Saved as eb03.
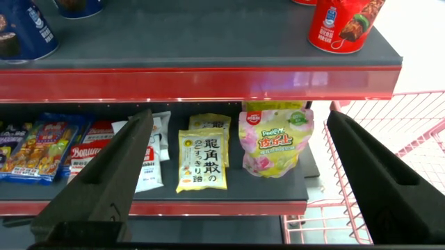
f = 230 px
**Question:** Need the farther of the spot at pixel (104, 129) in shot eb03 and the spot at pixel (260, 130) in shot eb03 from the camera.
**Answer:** the spot at pixel (104, 129) in shot eb03

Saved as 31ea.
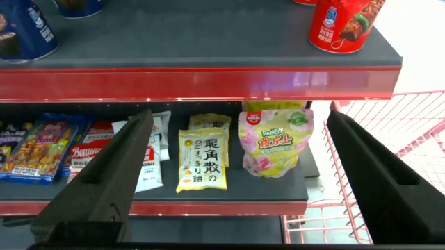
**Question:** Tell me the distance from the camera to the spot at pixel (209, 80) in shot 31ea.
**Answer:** about 267 mm

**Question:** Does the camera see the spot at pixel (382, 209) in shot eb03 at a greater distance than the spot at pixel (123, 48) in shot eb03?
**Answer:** no

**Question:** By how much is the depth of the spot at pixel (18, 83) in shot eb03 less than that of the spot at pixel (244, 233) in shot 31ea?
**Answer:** 642 mm

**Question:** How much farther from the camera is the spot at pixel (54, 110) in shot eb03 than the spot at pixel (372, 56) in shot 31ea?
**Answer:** 478 mm

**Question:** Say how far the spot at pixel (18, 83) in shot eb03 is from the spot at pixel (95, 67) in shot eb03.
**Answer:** about 96 mm

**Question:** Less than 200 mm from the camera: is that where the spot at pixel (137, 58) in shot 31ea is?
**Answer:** no

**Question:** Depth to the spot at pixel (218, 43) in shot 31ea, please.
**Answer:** about 289 mm

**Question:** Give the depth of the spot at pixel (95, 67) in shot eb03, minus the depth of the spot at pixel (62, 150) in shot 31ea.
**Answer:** -394 mm

